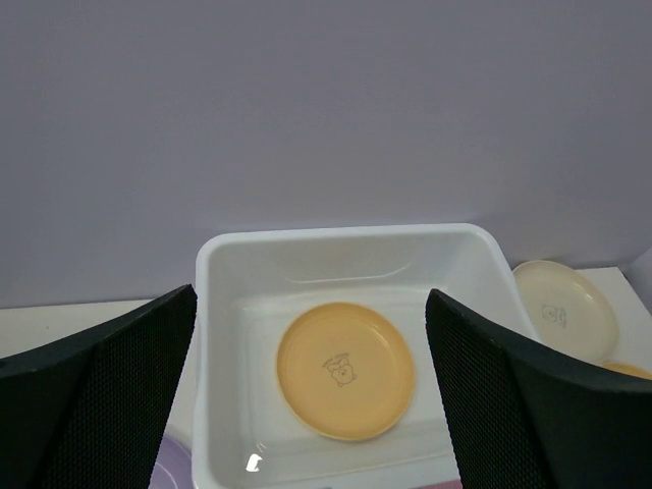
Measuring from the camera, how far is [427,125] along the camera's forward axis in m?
0.444

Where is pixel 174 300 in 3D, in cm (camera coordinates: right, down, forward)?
(-4.9, 1.7, 12.9)

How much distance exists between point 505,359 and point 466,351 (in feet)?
0.072

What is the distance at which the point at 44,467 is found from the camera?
72 mm

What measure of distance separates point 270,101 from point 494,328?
343mm

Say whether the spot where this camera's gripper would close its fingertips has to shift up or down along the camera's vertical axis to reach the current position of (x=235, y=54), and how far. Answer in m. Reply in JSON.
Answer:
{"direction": "up", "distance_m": 0.186}

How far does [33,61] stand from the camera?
324mm

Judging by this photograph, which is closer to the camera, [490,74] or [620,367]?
[490,74]

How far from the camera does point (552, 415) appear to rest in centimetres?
6.5

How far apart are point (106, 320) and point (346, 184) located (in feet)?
1.344

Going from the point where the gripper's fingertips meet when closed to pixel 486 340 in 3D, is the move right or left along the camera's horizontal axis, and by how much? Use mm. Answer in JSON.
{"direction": "right", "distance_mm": 44}

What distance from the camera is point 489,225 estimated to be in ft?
2.028

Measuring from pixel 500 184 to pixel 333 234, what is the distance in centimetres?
24.0

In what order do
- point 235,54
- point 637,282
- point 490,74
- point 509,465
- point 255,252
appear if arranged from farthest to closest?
point 637,282 → point 255,252 → point 490,74 → point 235,54 → point 509,465

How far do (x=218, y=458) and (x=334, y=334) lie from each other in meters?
0.254

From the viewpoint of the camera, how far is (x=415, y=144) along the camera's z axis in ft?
1.514

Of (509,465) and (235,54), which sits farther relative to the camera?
(235,54)

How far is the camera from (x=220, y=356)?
19.03 inches

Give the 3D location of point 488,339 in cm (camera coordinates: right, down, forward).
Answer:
(3.9, 2.2, 9.4)

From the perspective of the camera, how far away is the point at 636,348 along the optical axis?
2.223 feet

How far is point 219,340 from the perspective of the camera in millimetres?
494

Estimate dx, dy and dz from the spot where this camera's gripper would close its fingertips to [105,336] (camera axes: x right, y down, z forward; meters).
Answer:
(-0.046, 0.004, -0.055)

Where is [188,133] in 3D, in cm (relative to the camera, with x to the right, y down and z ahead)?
(-13.7, -11.5, 40.2)

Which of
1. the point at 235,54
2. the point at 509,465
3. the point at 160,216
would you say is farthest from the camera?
the point at 160,216

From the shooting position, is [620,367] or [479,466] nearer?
[479,466]

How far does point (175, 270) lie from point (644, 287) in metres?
0.868

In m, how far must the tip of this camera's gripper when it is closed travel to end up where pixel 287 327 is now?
0.454
